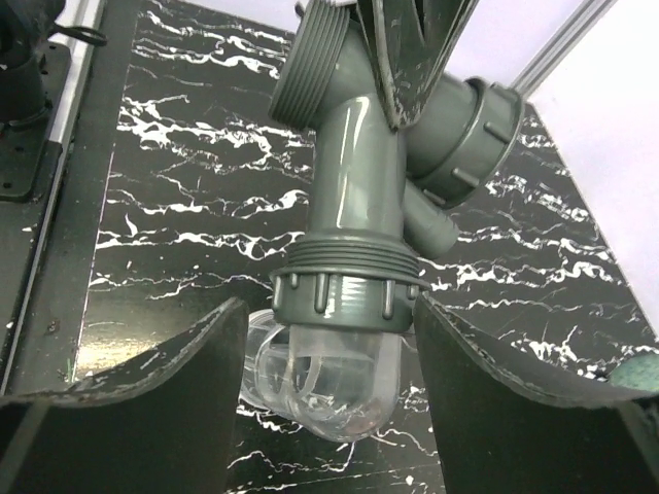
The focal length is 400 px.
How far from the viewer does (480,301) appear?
470mm

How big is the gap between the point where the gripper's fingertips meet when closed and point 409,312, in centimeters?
3.0

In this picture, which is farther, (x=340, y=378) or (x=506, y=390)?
(x=340, y=378)

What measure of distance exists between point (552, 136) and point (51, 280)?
806 mm

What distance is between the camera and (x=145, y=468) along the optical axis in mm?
70

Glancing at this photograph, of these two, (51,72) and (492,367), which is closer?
(492,367)

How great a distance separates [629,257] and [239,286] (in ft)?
1.95

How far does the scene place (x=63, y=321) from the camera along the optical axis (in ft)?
0.99

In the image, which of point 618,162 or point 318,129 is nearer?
point 318,129

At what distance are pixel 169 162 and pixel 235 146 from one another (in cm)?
7.6

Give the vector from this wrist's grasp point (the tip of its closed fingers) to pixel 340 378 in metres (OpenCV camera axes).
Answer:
(0.004, 0.028, 0.001)

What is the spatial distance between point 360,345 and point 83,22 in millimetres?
519

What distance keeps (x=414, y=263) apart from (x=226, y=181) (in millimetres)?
307

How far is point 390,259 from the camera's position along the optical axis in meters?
0.15

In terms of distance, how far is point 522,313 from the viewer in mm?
486

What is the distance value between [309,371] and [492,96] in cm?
14.5

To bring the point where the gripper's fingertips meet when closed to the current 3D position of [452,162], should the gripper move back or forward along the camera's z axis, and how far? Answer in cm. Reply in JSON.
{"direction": "forward", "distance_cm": 3.3}

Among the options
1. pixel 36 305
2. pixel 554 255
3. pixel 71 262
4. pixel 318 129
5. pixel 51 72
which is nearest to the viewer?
pixel 318 129

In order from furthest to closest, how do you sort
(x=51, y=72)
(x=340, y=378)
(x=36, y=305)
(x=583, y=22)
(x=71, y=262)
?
(x=583, y=22), (x=51, y=72), (x=71, y=262), (x=36, y=305), (x=340, y=378)

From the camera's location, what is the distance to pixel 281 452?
30.9 centimetres

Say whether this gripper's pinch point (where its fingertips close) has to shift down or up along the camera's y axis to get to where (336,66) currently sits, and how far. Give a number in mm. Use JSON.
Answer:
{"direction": "up", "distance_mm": 94}

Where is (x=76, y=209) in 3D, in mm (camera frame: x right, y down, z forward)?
(-225, -37, 349)

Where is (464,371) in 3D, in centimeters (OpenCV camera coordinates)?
(2.9, 2.6, 8.8)

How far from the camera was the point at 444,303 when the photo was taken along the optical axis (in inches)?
17.60

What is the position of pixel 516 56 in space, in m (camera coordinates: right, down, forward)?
(0.338, -0.361, 0.738)

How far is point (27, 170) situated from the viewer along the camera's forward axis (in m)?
0.34

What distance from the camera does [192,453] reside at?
0.299 ft
